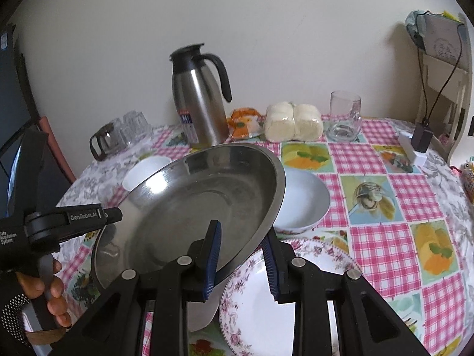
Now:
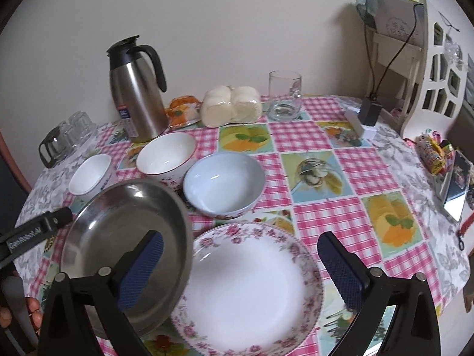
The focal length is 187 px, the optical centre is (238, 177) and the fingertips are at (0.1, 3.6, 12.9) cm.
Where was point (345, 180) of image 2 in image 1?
[397, 206]
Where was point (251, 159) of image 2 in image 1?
[316, 179]
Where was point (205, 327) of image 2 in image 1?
[250, 337]
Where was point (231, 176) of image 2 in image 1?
[296, 193]
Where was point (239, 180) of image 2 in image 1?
[303, 198]
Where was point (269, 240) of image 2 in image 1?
[327, 258]
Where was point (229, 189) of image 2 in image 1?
[293, 205]
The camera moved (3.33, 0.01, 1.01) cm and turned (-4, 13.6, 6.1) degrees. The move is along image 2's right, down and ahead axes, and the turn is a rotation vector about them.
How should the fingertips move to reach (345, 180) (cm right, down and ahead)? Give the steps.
Match in image 1: (397, 206)
Lens distortion: too large to triangulate
Estimated depth ≈ 29.9 cm
Right of the camera ≈ 19.4 cm
Down from the camera ≈ 0.6 cm
Offset = (right, down, depth) − fingertips = (19.4, 0.6, 29.9) − (0.1, 3.6, 12.9) = (19.3, -3.0, 17.0) cm
Between the fingers? no
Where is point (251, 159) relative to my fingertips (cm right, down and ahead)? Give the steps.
Match in image 1: (316, 179)
Lens distortion: too large to triangulate
Estimated depth ≈ 27.8 cm
Right of the camera = (x − centre x) × depth ÷ focal length = (251 − 238) × 27.8 ÷ 187 = 1.9 cm
Down from the camera = (y − centre y) × depth ÷ focal length = (159 − 177) × 27.8 ÷ 187 = -2.7 cm
Offset = (right, down, depth) − fingertips = (1.9, -2.7, 27.8) − (0.1, 3.6, 12.9) = (1.8, -6.3, 14.9) cm
Between the fingers? no
